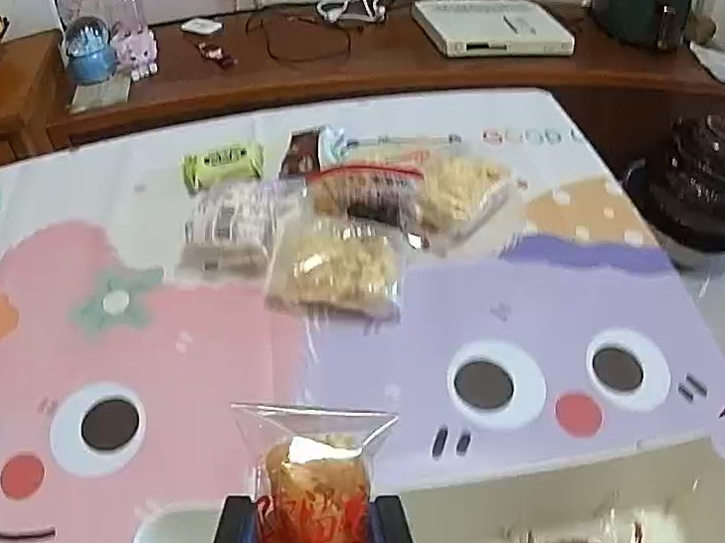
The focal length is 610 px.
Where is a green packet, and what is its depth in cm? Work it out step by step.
Pixel: (231, 162)
Edge pixels: (183, 175), (261, 157)
Size in pixels = √((261 - 183)² + (175 - 157)²) = 80 px
True size ≈ 6.8 cm
Depth = focal length × true size / size in pixels = 610 × 6.8 / 80 = 51.9 cm
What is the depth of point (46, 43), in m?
1.122
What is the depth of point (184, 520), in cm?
26.3
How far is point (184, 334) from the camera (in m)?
0.419
